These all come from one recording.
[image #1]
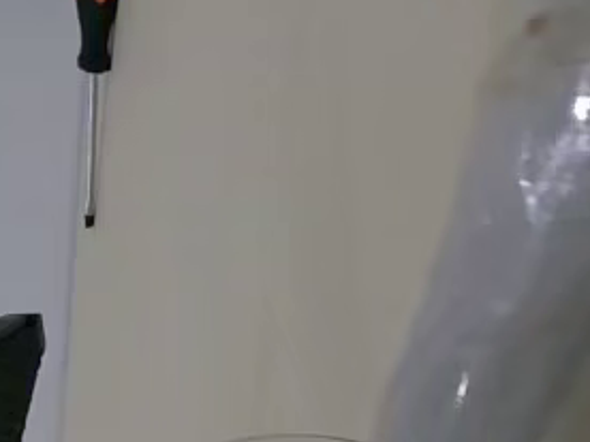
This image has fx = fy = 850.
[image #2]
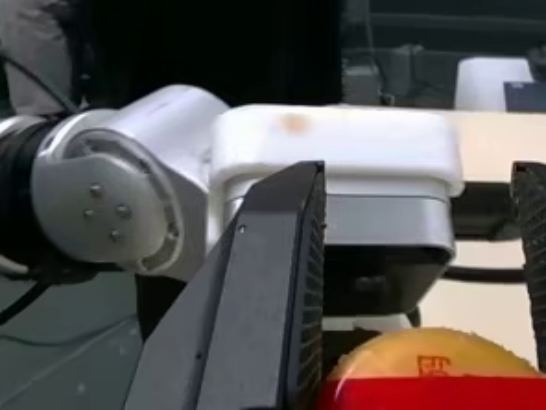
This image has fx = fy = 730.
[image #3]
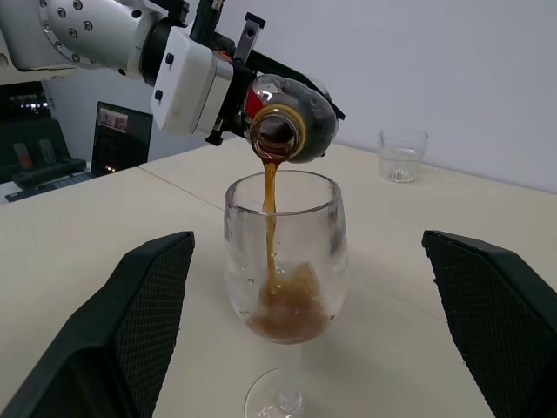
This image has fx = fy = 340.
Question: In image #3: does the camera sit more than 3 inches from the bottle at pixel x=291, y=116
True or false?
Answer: True

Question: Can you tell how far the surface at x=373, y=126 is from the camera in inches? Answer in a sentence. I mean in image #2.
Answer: The z-distance from the camera to the surface at x=373, y=126 is 5.8 inches.

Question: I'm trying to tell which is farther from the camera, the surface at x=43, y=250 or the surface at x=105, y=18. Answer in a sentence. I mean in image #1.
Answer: Of the two, the surface at x=43, y=250 and the surface at x=105, y=18, the farther is the surface at x=43, y=250.

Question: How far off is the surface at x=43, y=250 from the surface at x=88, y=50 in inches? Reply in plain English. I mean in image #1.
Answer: Straight-line distance, the surface at x=88, y=50 to the surface at x=43, y=250: 6.2 inches.

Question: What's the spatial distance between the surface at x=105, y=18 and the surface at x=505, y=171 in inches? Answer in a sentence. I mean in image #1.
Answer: The actual distance between the surface at x=105, y=18 and the surface at x=505, y=171 is close to 16.0 inches.

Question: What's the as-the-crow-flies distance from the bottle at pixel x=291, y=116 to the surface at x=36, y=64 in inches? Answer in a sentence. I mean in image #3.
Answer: The segment joining the bottle at pixel x=291, y=116 and the surface at x=36, y=64 has a length of 7.5 inches.

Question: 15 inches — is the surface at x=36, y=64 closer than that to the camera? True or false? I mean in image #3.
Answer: True

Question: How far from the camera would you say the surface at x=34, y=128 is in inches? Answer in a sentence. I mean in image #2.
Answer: From the lens, the surface at x=34, y=128 is about 11.7 inches away.

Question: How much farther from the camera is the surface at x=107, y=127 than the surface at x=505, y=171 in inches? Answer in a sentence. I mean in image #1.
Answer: The surface at x=107, y=127 is more remote from the camera than the surface at x=505, y=171 by 15.6 inches.

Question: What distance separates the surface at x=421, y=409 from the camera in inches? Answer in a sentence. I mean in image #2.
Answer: The surface at x=421, y=409 has a depth from the camera of 3.0 inches.

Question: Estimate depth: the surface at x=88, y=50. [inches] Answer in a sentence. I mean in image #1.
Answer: Seen from the camera, the surface at x=88, y=50 lies at a depth of 18.2 inches.

